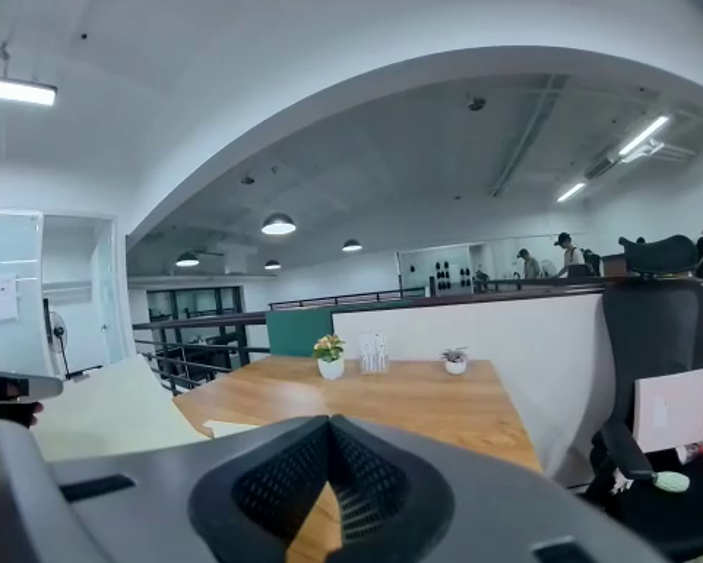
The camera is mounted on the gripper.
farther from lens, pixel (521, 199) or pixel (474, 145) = pixel (521, 199)
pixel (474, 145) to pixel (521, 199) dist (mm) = 2292
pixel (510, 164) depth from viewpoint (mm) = 3658
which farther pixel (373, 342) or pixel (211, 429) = pixel (373, 342)
